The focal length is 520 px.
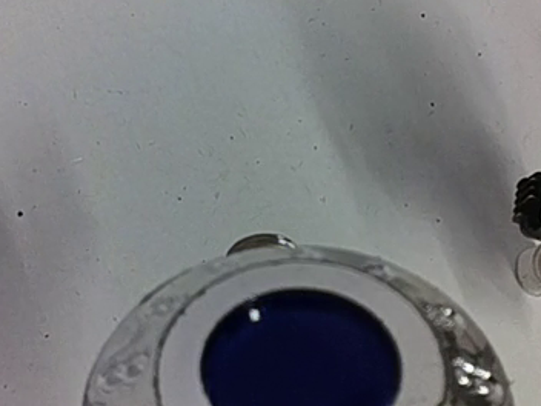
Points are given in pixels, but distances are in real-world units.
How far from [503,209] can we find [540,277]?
5.9 cm

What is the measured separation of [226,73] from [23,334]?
0.583ft

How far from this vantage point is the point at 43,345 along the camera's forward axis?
22.3cm

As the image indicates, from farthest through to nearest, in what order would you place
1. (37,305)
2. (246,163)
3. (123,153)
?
(246,163), (123,153), (37,305)

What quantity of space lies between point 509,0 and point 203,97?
0.332m

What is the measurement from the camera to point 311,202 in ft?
0.972

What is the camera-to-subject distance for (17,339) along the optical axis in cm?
21.8

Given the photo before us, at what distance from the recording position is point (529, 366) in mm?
342

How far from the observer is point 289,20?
0.319 meters

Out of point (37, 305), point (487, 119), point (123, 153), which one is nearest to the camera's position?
point (37, 305)

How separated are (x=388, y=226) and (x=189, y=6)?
17.9cm

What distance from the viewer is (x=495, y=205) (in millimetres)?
361

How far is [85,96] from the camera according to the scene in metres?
0.255

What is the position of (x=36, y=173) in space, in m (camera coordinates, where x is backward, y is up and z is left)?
(-0.237, 0.012, 0.114)

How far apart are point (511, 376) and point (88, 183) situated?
304 millimetres

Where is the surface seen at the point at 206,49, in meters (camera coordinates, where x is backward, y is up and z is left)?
(-0.290, 0.087, 0.037)

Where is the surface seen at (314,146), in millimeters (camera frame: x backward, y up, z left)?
(-306, 33, -26)

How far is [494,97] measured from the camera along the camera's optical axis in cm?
38.9

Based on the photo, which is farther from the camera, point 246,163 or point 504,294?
point 504,294

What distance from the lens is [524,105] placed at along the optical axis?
0.404m

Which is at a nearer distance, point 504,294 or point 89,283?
point 89,283

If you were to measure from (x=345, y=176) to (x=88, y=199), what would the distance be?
0.488 feet

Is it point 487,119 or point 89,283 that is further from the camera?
point 487,119
